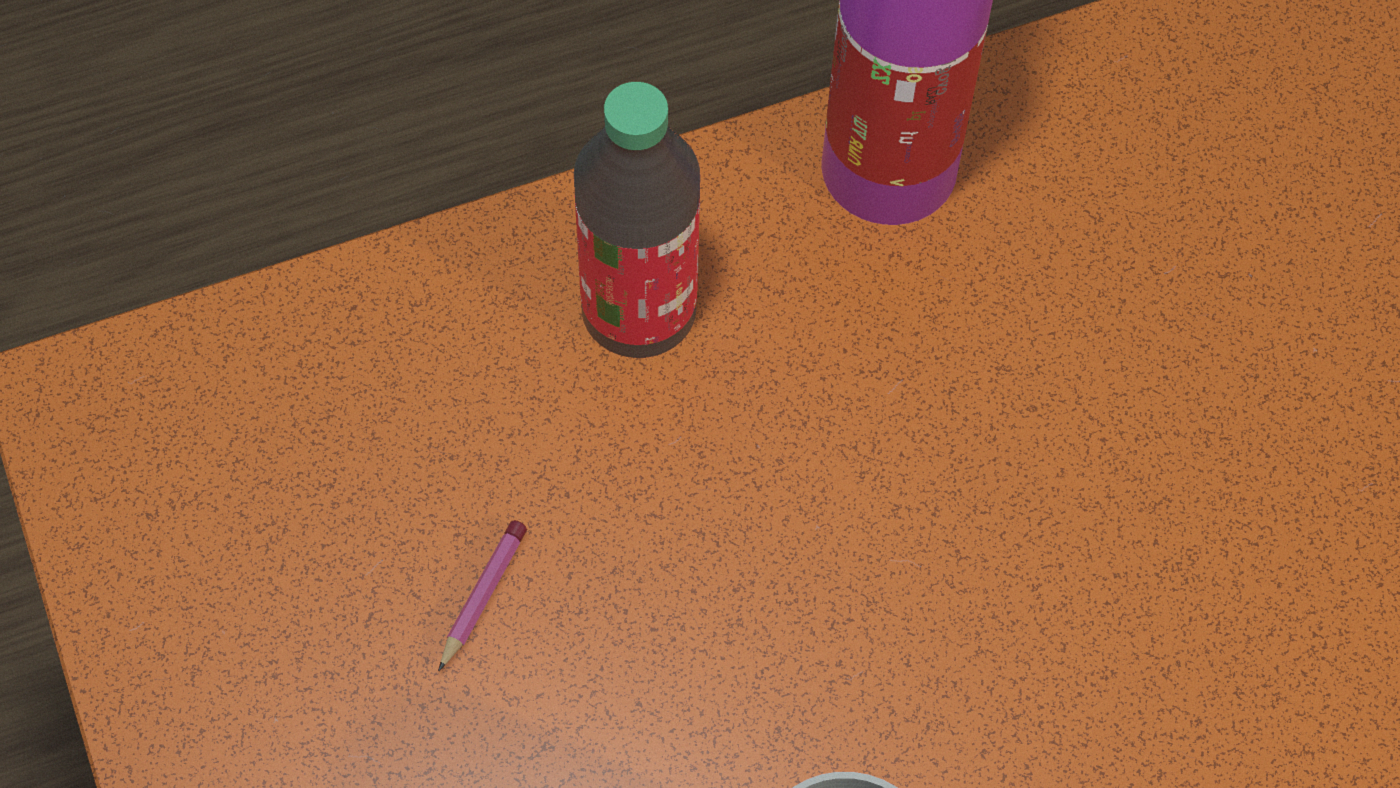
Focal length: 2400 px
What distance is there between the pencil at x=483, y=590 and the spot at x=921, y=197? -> Approximately 0.32 metres.
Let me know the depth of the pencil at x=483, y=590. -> Approximately 1.21 metres.
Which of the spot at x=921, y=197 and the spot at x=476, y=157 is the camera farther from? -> The spot at x=476, y=157.
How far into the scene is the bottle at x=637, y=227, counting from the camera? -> Approximately 1.17 metres.
